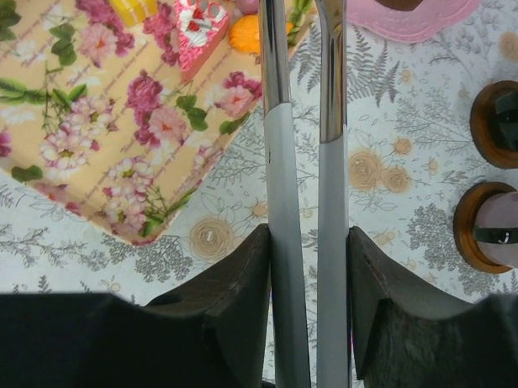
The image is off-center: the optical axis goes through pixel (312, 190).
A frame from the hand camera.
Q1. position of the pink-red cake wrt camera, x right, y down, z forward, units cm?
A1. (-9.2, -14.7, 30.7)

